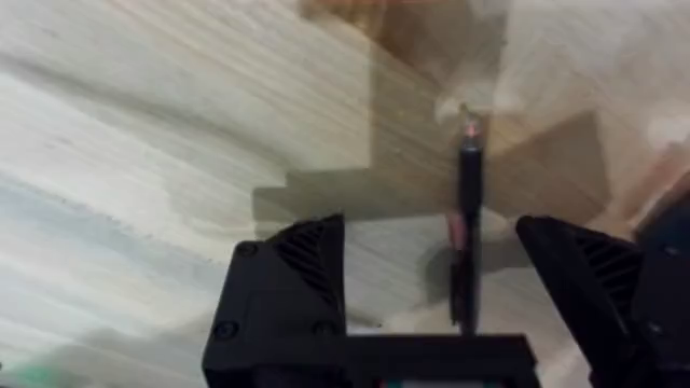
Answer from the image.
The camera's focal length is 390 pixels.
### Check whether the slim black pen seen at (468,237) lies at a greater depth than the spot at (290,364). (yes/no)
Yes

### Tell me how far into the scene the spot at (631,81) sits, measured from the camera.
About 18.6 cm

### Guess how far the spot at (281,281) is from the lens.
About 12.3 cm

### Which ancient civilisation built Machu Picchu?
The Inca

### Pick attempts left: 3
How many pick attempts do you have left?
3 pick attempts

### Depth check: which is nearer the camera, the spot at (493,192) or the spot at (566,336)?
The spot at (493,192)

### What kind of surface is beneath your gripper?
It is a pale surface with a streaky, wood-like grain.

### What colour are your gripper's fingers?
Black

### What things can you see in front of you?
I can see a dark pen between my two gripper fingers, with shadows falling on a pale surface.

